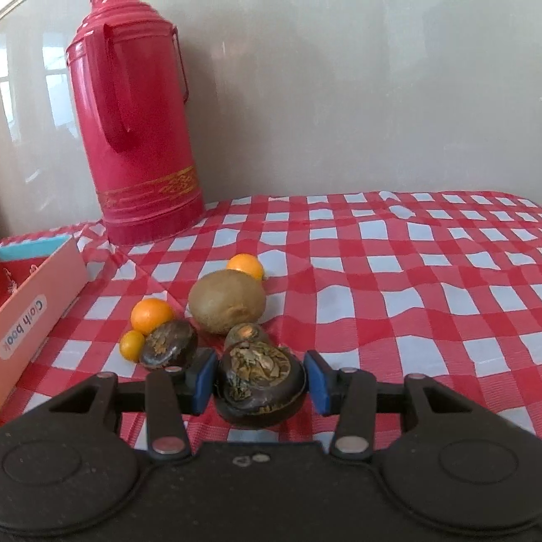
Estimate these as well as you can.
<question>Holding the camera still, in which sideways direction must the dark wrinkled fruit at column 173, row 341 be moved to be centred in the image?</question>
<answer>right</answer>
<question>Is the gripper opening of 0.03 m wide enough to fit around the smooth brown oval fruit at column 226, row 298?</question>
<answer>no</answer>
<question>From the dark wrinkled fruit at column 173, row 341 to the smooth brown oval fruit at column 226, row 298: what is the 3D move in camera-relative left/right, up/down and forward/back?</question>
<answer>0.034 m to the right, 0.028 m up and 0.014 m forward</answer>
<question>what's the camera-frame offset from the orange at column 149, row 313 to the dark wrinkled fruit at column 173, row 341 (left/right, up/down, forward/back)?</question>
<answer>0.026 m to the right, 0.016 m down and 0.027 m back</answer>
